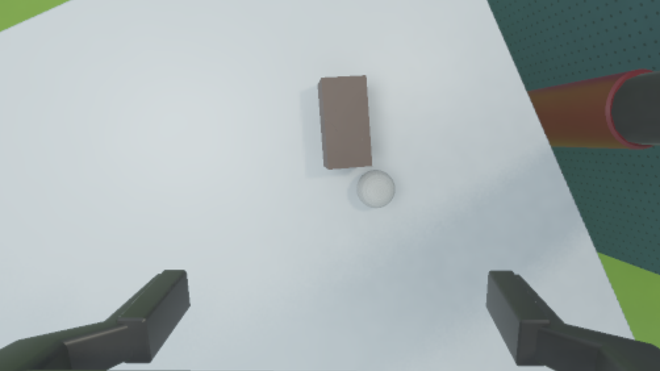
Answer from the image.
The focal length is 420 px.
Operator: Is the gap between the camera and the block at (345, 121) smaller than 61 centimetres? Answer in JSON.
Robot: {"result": true}
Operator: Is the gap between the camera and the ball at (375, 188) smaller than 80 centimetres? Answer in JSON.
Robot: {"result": true}
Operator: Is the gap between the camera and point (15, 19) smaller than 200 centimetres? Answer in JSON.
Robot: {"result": true}
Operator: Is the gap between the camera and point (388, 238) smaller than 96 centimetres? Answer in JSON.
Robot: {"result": true}
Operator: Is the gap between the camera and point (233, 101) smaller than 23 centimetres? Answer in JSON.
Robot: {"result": false}
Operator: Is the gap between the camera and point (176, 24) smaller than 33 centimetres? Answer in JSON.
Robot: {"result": false}
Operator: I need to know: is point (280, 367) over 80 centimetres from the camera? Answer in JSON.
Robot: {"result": false}
